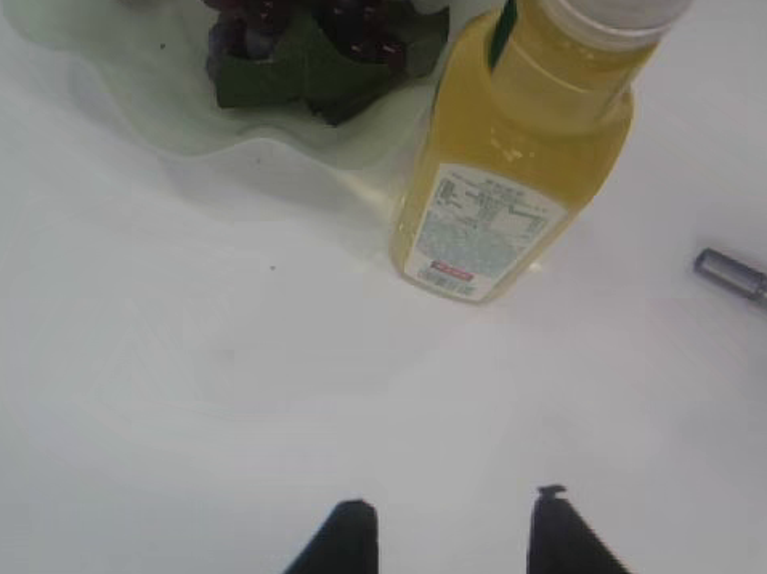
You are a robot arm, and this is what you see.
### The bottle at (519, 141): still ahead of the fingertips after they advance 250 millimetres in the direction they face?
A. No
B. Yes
A

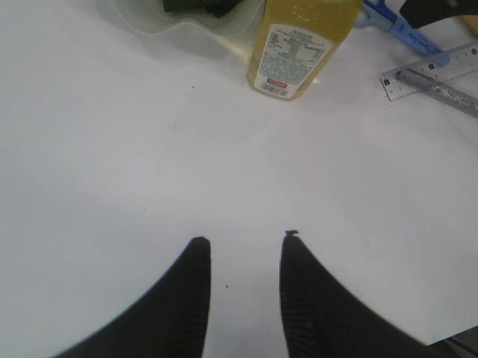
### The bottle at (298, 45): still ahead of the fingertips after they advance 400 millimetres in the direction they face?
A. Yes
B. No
B

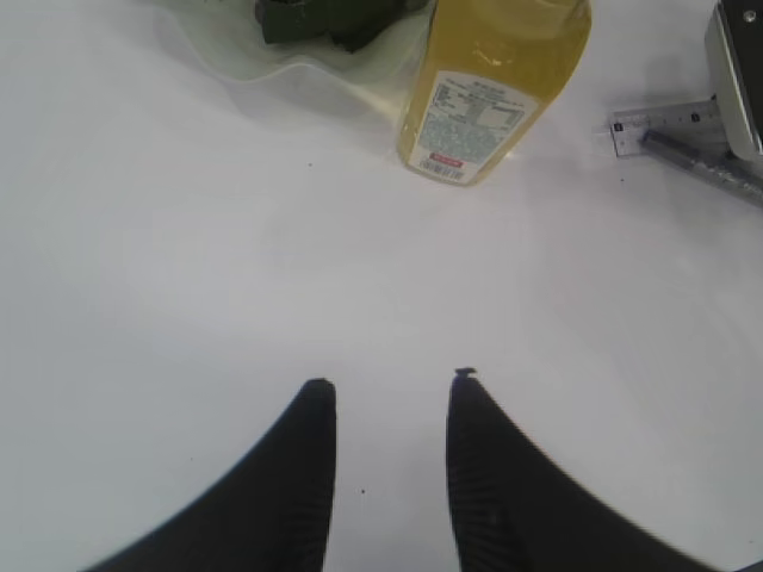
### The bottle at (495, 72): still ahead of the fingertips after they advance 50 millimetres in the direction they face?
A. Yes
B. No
A

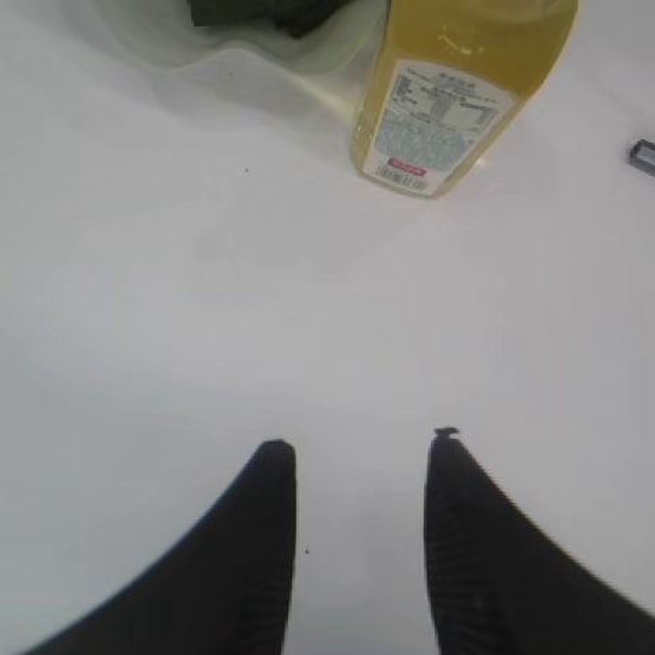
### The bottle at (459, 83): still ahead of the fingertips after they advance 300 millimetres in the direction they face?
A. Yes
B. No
B

